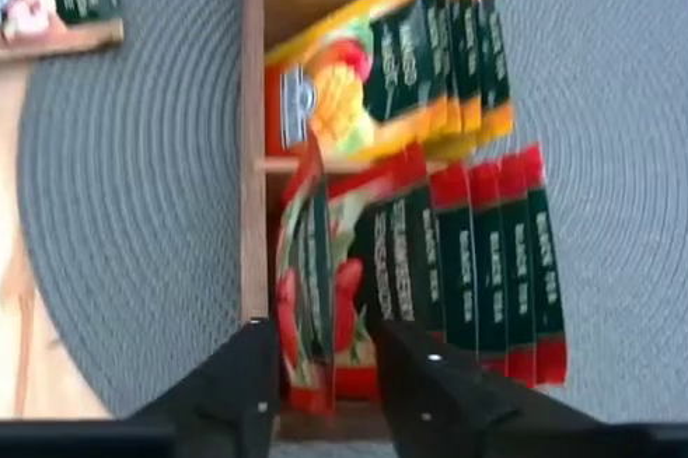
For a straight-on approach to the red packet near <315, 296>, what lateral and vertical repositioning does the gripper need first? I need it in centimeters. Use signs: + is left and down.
[+0.2, -0.6]

